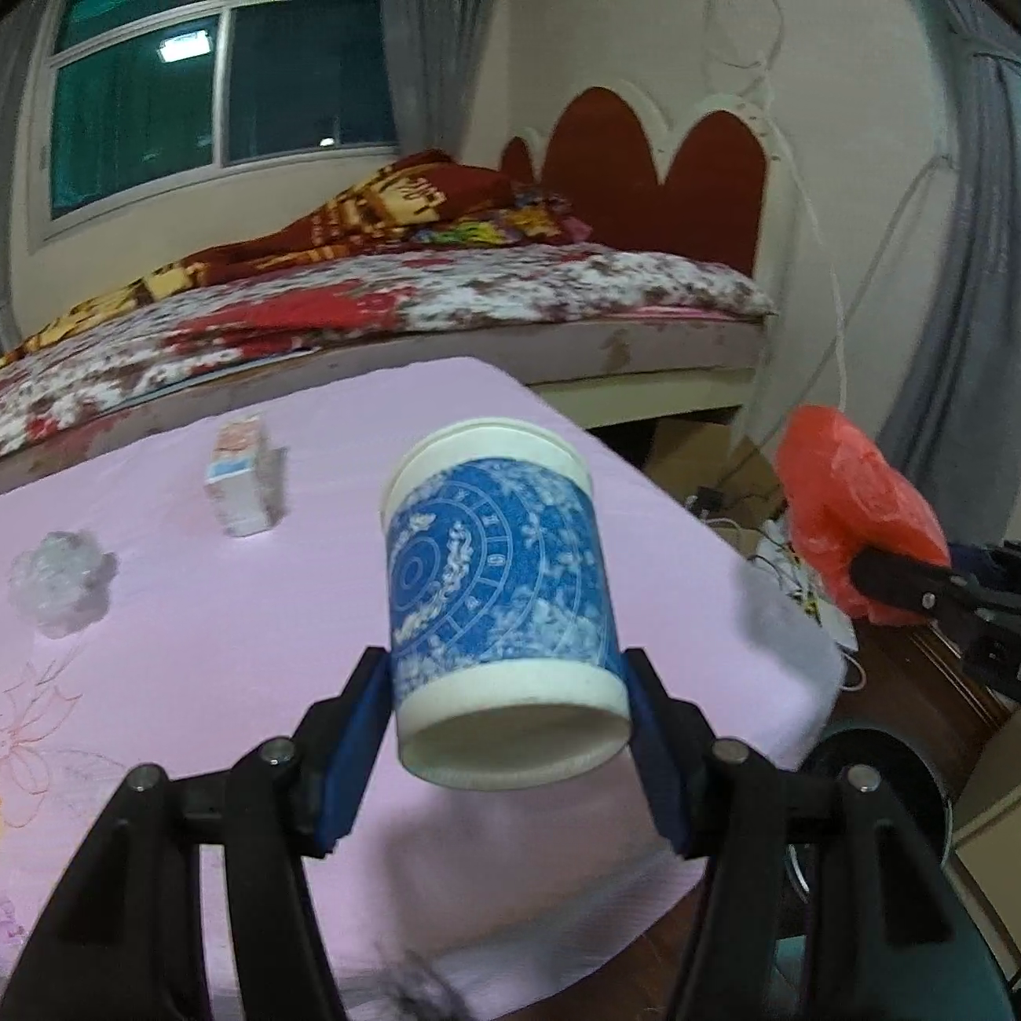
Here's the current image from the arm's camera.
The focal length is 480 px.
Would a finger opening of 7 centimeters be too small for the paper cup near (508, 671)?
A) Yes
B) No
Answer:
B)
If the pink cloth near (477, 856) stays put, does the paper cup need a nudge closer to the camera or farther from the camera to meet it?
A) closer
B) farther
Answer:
B)
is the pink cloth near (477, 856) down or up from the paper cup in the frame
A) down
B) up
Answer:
A)
